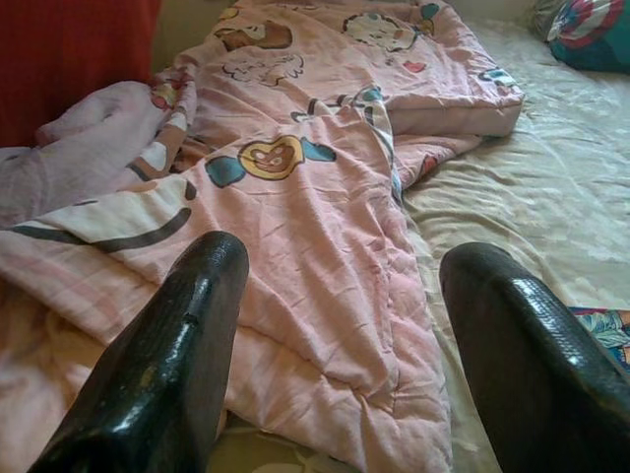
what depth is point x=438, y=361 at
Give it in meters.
0.310 m.
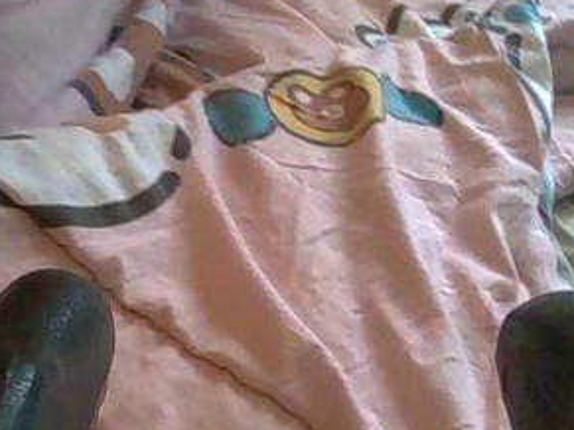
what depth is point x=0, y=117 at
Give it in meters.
0.390 m.
